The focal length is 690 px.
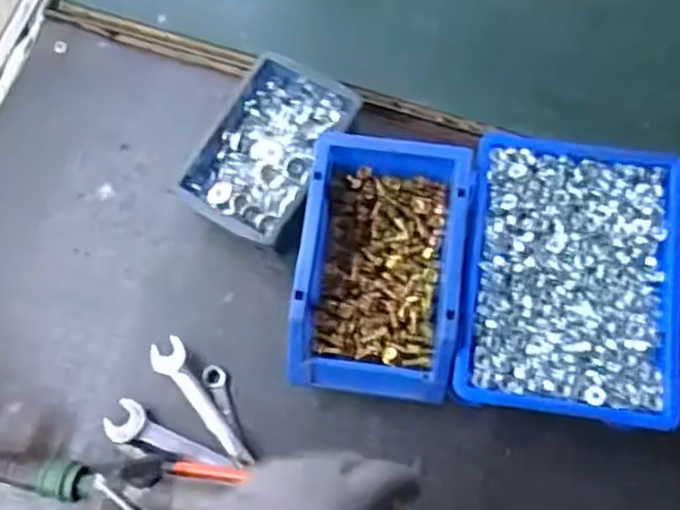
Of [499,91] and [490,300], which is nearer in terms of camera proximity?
[490,300]

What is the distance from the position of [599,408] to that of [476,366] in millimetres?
85

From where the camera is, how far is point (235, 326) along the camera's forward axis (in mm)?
548

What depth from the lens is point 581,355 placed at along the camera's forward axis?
1.559ft

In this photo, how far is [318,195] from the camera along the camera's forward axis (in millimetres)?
488

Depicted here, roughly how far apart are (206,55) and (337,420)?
33.8cm

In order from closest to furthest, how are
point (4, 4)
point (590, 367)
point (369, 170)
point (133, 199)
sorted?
point (590, 367) < point (369, 170) < point (133, 199) < point (4, 4)

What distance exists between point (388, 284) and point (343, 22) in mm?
250

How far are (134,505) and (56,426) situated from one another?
0.109 metres

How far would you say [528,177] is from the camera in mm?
504

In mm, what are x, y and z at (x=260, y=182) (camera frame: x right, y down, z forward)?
(-62, -56, 537)

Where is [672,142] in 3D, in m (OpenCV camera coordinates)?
(0.267, -0.090, 0.555)

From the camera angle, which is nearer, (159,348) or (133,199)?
(159,348)

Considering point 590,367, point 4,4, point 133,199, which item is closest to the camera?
point 590,367

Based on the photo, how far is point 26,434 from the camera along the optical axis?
0.526m

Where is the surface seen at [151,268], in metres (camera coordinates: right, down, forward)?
(-0.155, 0.011, 0.567)

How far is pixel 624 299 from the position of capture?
19.04 inches

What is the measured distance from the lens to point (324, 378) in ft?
1.634

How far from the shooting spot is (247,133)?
0.549 m

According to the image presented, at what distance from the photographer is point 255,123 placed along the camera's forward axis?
550mm

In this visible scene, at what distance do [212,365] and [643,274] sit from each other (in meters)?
0.322

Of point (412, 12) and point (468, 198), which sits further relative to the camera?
point (412, 12)

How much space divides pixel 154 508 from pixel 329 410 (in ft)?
0.465
